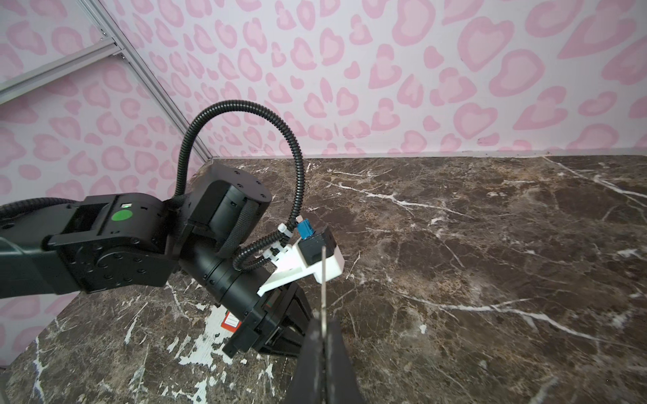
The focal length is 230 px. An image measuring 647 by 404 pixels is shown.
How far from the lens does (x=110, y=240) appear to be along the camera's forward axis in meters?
0.183

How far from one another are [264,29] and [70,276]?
52.9 centimetres

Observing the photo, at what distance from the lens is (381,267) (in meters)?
0.376

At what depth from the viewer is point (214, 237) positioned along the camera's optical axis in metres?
0.230

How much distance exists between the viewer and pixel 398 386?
0.273m

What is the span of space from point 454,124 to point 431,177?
12.0cm

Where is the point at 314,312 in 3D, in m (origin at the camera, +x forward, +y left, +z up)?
(0.364, 0.012, -0.165)

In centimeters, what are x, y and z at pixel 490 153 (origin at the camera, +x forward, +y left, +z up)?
(47.1, -35.0, 9.7)

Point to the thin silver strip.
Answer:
[324,276]

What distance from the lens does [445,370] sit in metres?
0.269

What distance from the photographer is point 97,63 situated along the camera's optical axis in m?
0.638

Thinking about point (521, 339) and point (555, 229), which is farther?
point (555, 229)

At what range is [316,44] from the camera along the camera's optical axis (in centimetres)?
48.0

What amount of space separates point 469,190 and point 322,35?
40.6cm

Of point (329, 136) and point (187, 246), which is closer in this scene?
point (187, 246)

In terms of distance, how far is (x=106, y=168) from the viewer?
2.228 ft

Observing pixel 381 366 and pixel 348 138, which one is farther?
pixel 348 138

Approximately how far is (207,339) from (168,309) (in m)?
0.136
